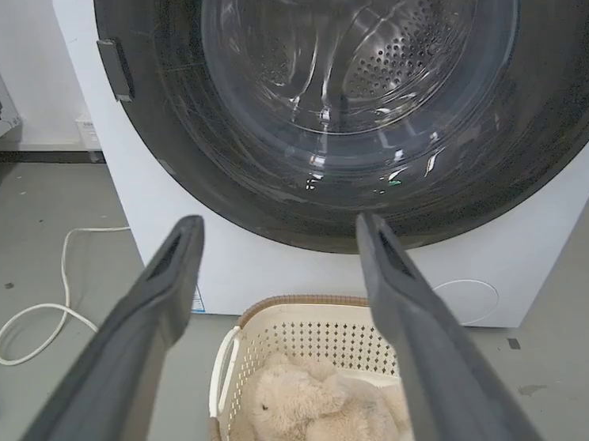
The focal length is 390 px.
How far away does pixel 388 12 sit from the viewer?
38.9 cm

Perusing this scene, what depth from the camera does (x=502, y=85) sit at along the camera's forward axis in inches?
14.94

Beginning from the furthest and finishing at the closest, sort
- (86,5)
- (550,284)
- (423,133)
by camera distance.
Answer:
1. (550,284)
2. (423,133)
3. (86,5)

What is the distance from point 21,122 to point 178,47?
3.326ft

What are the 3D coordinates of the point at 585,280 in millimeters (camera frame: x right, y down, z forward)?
(561, 116, 744)

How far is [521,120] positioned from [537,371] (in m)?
0.45

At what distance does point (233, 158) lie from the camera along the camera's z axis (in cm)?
44.7

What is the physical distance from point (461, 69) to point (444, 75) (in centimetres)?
1.8

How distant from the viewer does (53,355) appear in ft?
2.18

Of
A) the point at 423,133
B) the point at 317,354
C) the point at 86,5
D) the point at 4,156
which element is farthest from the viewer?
the point at 4,156

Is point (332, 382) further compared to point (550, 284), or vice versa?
point (550, 284)

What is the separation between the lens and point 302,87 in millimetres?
446

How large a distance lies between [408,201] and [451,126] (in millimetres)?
98

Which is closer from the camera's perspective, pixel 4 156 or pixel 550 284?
pixel 550 284

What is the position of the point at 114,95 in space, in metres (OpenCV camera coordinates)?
(-0.188, -0.131, 0.394)

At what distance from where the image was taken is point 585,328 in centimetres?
66.5

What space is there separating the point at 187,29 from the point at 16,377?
63.3 cm

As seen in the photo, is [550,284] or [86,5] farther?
[550,284]

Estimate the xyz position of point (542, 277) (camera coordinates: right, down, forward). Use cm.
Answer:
(35.7, 8.3, 55.9)

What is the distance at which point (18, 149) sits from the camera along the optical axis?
117.3 centimetres

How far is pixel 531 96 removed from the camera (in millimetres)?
358

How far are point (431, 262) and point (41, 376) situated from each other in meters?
0.65

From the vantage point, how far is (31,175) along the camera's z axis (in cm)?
115.0
